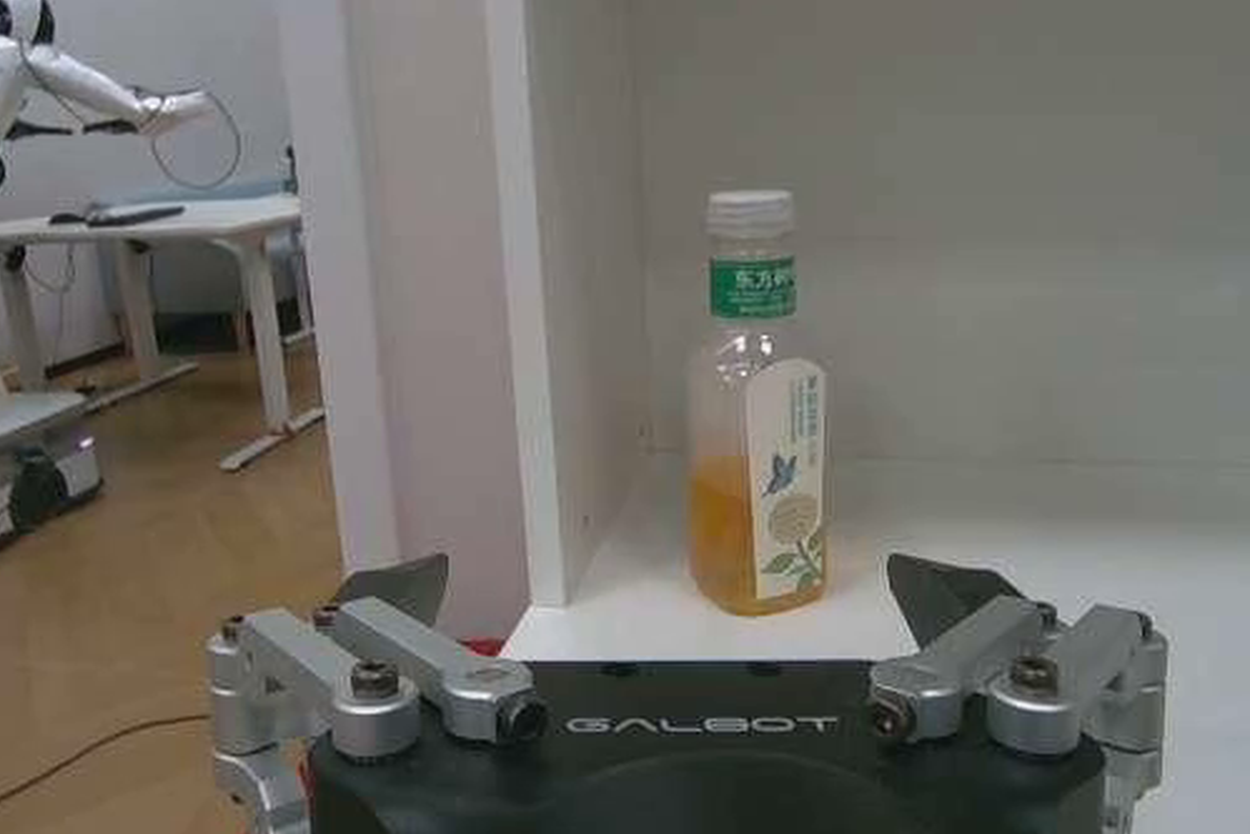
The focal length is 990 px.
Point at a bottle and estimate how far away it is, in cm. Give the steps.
Pixel: (757, 399)
Opposite edges: (757, 191), (757, 614)
Size in pixels = 614 - 191 = 423 px
Actual size ~ 20.2 cm
Distance = focal length * actual size / size in pixels = 990 * 20.2 / 423 = 47.3 cm
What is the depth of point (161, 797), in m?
1.51
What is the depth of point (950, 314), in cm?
65.4
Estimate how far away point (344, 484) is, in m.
0.78
